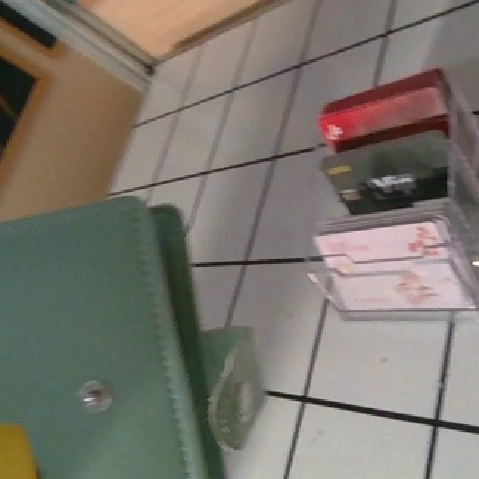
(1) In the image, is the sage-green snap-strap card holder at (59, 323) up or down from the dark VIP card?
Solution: down
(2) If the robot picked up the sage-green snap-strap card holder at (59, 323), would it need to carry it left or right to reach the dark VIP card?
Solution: right
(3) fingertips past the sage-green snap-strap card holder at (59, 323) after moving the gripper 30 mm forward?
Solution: no
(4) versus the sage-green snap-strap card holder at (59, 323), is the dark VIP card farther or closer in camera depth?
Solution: farther
